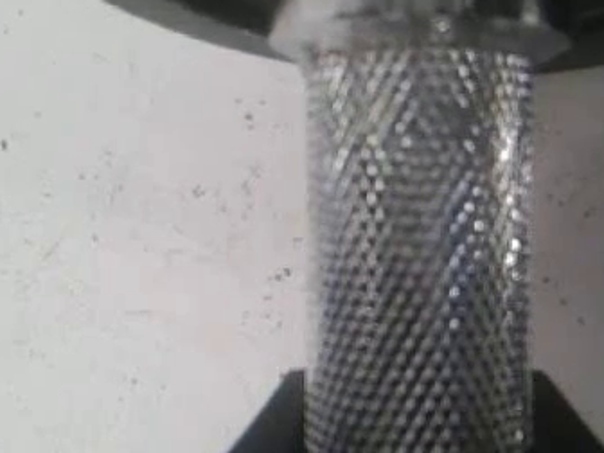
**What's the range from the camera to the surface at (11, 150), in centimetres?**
17.6 centimetres, roughly.

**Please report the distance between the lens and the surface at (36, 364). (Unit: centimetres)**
Estimated at 17.5 centimetres.

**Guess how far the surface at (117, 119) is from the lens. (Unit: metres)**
Maybe 0.165 metres.

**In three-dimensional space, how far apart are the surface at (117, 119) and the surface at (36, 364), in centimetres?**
About 4.9 centimetres apart.

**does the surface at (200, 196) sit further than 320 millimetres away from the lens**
No.

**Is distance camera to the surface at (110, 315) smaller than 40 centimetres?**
Yes.

